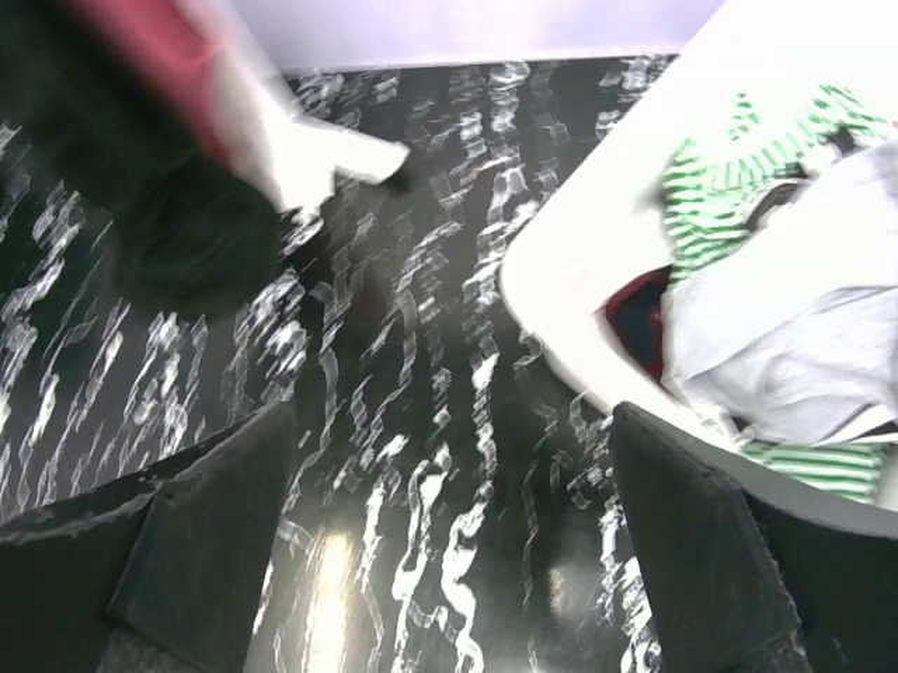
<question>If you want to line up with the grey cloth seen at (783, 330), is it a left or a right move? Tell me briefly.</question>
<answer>Should be right.</answer>
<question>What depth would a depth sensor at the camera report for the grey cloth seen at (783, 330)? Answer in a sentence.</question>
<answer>I'd estimate 348 millimetres.</answer>
